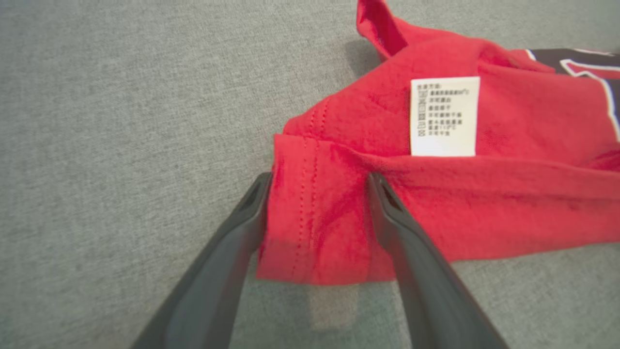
1. Please tell me whether the hem located at x=310, y=233 or the surface at x=416, y=19 is farther from the camera. Answer in a sentence.
Of the hem located at x=310, y=233 and the surface at x=416, y=19, the one sitting further away is the surface at x=416, y=19.
2. Which sits further from the lens, the surface at x=116, y=49 or the surface at x=538, y=200? Answer in a sentence.
Between the surface at x=538, y=200 and the surface at x=116, y=49, the more distant from the lens is the surface at x=116, y=49.
3. Quick check: how far is the surface at x=160, y=121 from the hem located at x=310, y=233? (Unit: centimetres) Answer in a sentence.
Going straight from the surface at x=160, y=121 to the hem located at x=310, y=233 covers 8.8 cm.
4. How far does the surface at x=160, y=121 lie from the point of view of this shot? (Unit: centimetres) Answer in a sentence.
The z-distance from the camera to the surface at x=160, y=121 is 11.0 cm.
